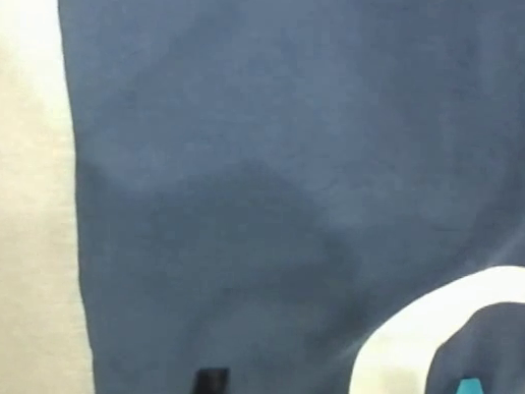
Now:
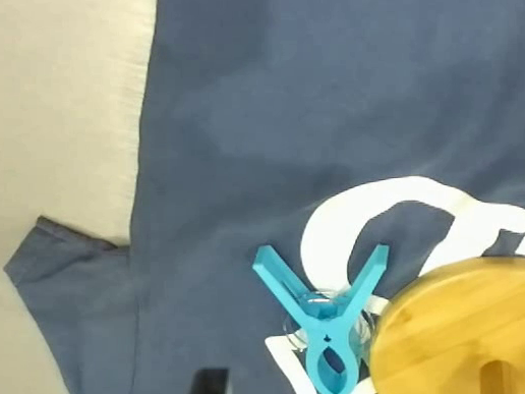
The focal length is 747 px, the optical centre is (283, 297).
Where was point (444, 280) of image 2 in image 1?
out of view
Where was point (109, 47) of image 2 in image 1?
[16, 189]
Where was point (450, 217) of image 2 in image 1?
out of view
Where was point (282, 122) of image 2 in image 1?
[285, 236]
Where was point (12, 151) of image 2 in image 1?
out of view
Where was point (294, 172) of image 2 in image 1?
[317, 305]
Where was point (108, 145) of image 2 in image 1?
[43, 331]
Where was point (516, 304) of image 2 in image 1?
out of view
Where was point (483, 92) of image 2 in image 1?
out of view
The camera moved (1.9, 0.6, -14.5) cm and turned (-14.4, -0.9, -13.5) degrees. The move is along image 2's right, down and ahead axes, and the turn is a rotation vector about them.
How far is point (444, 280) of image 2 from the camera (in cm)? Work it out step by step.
Same point in image 1: out of view, so can't triangulate
Depth by eye ≈ 44.6 cm
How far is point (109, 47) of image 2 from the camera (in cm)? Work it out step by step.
Same point in image 1: (16, 189)
Lens distortion: small
With the camera's turn undone = (16, 189) rotated by (14.4, 0.9, 13.5) degrees = (66, -77)
Shift in y = -77 − 47 = -124 px
Pixels from centre = -77 − 297 = -374 px
Depth = (focal length × move down − pixels from centre × move ahead) / shift = (747 × 0.6 − (-374) × (-14.5)) / (-124) = (448.2 − 5423) / (-124) = -4974.8 / (-124) = 40.1 cm
